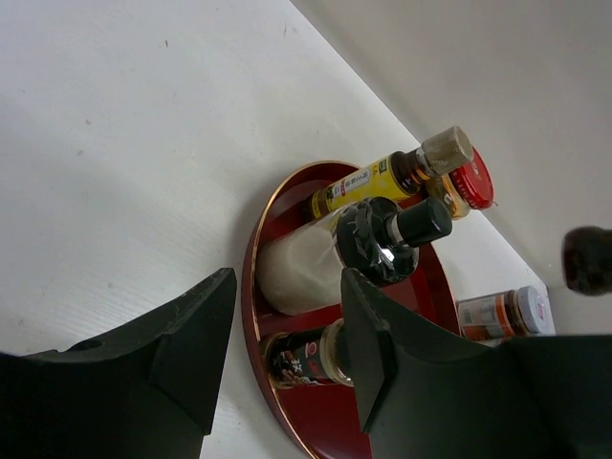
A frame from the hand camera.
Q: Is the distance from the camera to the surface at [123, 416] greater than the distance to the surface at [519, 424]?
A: yes
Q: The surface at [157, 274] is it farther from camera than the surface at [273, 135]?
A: no
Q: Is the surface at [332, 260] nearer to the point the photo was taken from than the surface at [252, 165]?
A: yes
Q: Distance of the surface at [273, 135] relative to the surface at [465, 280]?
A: around 0.370 metres
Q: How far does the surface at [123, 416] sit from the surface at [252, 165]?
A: around 0.289 metres
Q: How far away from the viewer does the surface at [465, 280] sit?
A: around 0.553 metres
